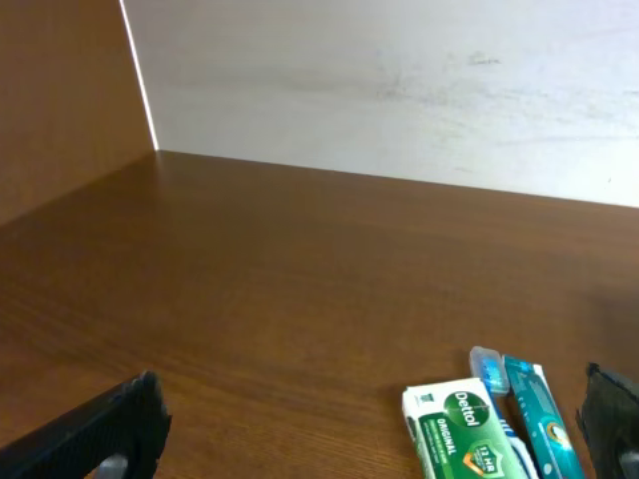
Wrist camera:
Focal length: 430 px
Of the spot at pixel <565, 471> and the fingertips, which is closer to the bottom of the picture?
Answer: The spot at pixel <565, 471>.
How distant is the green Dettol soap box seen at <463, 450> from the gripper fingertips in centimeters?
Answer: 17.5 centimeters.
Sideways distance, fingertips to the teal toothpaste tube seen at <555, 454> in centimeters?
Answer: Right 10.4 centimeters.
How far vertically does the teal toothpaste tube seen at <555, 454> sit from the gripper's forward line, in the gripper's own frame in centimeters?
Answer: Down 15.0 centimeters.
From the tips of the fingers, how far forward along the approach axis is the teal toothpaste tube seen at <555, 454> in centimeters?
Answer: 9.9 centimeters.
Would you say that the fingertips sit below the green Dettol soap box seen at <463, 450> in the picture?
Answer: No.
